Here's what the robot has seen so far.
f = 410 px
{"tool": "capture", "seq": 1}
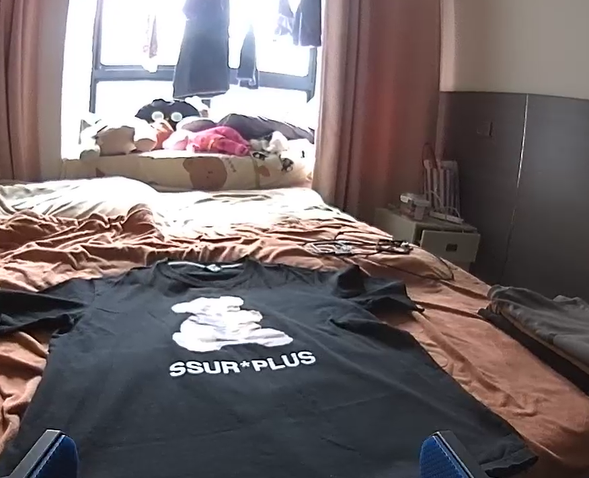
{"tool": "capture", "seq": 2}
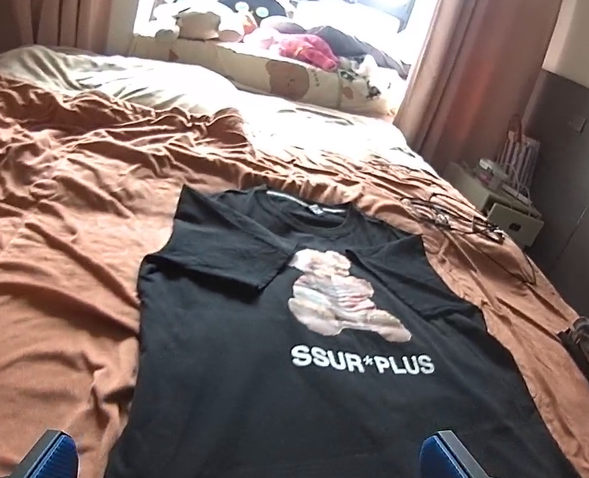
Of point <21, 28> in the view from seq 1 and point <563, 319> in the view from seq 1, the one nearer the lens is point <563, 319> in the view from seq 1.
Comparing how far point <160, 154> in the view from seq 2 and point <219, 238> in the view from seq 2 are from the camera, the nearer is point <219, 238> in the view from seq 2.
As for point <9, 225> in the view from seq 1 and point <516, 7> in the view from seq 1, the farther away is point <516, 7> in the view from seq 1.
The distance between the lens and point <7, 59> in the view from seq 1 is 1.39 m.
